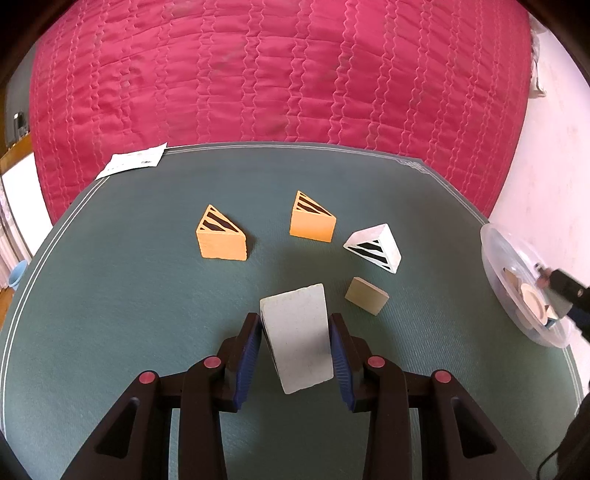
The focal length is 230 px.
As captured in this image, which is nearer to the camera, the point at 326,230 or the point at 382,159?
the point at 326,230

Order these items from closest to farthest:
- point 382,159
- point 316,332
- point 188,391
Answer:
point 188,391 < point 316,332 < point 382,159

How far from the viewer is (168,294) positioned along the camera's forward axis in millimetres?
159

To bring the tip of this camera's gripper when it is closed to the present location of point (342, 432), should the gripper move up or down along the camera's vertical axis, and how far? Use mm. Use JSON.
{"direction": "down", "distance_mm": 67}

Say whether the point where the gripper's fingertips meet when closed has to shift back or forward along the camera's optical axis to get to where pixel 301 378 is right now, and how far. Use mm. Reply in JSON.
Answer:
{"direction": "back", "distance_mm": 22}

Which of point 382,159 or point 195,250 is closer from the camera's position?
point 195,250

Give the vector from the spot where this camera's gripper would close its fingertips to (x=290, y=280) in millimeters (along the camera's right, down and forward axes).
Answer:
(-4, -18, 54)

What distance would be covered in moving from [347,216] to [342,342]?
0.195 meters

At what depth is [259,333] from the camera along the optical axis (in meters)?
0.110

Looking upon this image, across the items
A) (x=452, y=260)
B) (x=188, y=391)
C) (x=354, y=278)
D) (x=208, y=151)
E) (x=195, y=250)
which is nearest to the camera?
(x=188, y=391)

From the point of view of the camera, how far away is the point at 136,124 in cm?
35.7

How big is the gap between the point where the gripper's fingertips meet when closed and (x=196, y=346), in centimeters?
7.0

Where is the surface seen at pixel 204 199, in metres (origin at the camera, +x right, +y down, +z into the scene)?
(-0.113, -0.074, 0.259)

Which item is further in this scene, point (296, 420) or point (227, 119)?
point (227, 119)

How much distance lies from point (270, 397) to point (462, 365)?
154mm

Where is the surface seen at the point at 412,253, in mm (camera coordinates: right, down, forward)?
(130, -7, 230)

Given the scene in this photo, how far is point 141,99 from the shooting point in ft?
1.058

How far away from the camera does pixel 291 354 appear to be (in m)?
0.103

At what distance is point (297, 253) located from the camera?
20.7cm

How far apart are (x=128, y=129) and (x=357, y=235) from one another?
54.7 cm

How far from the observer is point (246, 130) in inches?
17.01

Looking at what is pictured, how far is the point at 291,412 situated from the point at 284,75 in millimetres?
538

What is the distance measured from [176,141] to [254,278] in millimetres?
433

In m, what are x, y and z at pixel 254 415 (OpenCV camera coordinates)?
(-0.024, 0.090, 0.108)

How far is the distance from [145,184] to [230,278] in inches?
9.74

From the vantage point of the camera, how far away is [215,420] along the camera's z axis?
5.2 cm

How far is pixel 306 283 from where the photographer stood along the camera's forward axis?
18.3 centimetres
